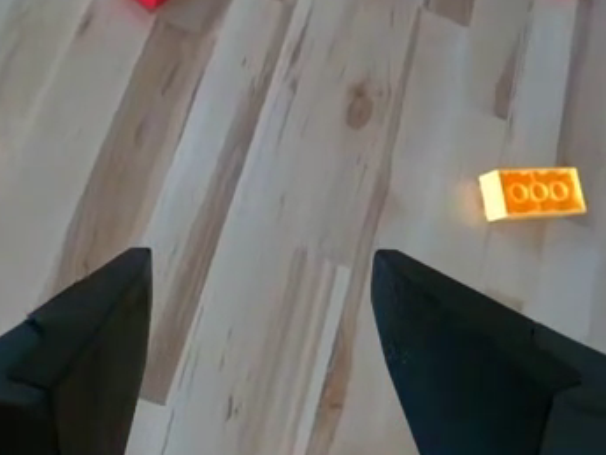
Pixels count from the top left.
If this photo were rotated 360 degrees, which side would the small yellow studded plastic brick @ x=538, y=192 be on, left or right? right
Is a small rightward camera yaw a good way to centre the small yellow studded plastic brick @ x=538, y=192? yes
